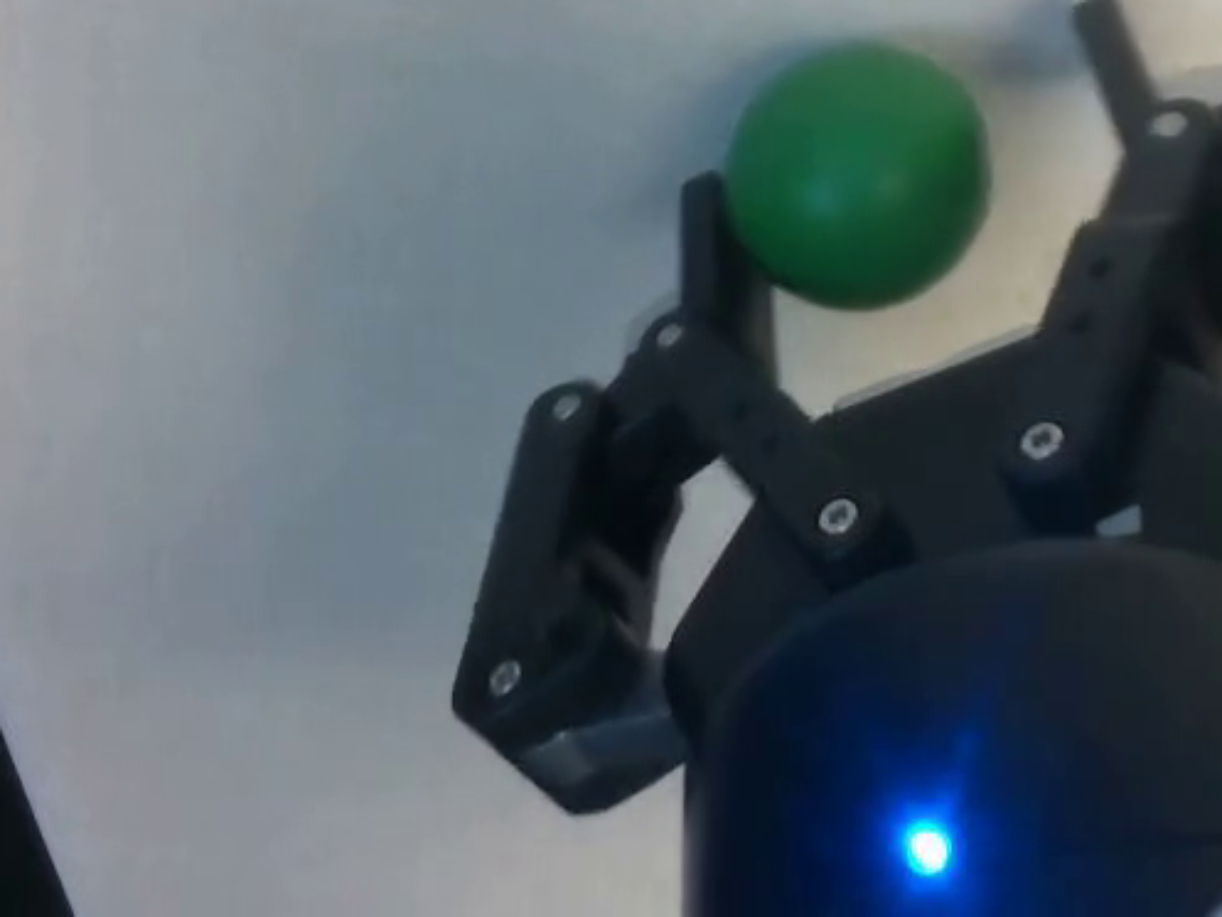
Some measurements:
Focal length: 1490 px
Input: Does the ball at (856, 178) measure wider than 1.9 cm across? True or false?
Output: True.
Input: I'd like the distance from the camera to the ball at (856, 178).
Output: 22.0 cm.
